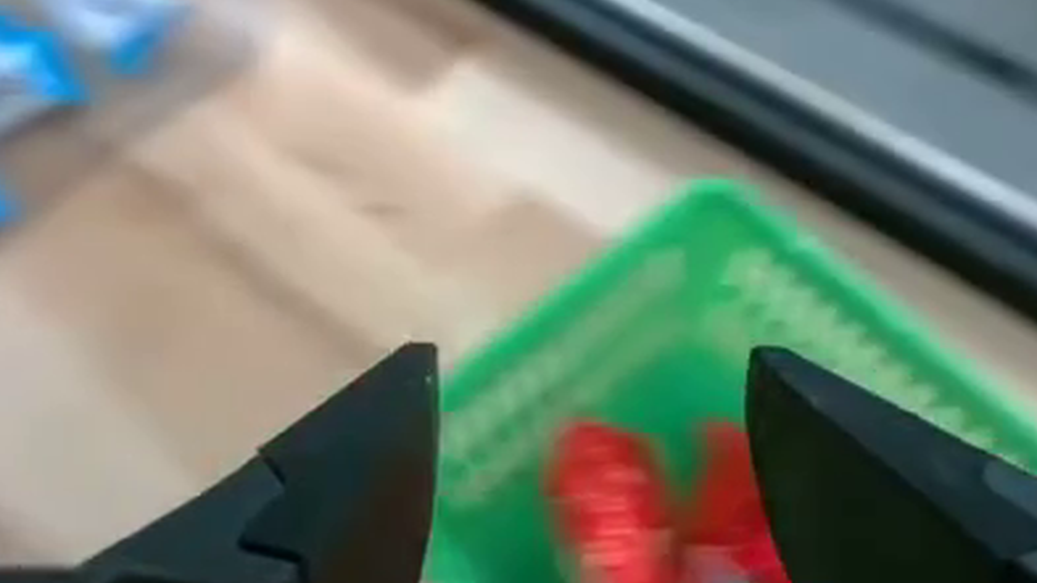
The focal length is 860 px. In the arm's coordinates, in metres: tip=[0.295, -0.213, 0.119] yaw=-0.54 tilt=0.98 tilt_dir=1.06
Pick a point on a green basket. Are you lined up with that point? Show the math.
Green basket: at (716, 283)
Going straight down, the gripper lands at: (603, 569)
Error right in the image ≈ 0.032 m
Error up in the image ≈ 0.073 m
Image right, in the arm's axes = (cos(yaw), sin(yaw)) = (cos(-0.54), sin(-0.54)) = (0.858, -0.514)
Image up, in the arm's axes = (-sin(yaw), cos(yaw)) = (0.514, 0.858)
Move = error right · image right + error up · image up = 0.032 · (0.858, -0.514) + 0.073 · (0.514, 0.858) = (0.065, 0.046) m
Goal = tip + move = (0.295, -0.213) + (0.065, 0.046) = (0.360, -0.167) m
Distance to move = √(0.065² + 0.046²) = 0.080 m
Lined up (within 0.02 m)? 0.080 ≥ 0.02, so no
